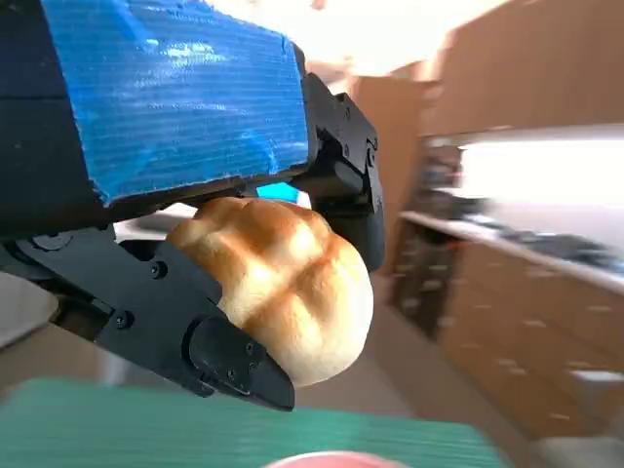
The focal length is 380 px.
Q1. checking depth order, the surface at column 286, row 429 or the surface at column 440, row 243 nearer the camera?
A1. surface at column 286, row 429

Q2. checking depth order, the surface at column 588, row 330 or the surface at column 606, row 155 nearer the camera?
A2. surface at column 588, row 330

Q3. checking depth order, the surface at column 505, row 178 or the surface at column 419, row 205 nearer the camera?
A3. surface at column 505, row 178

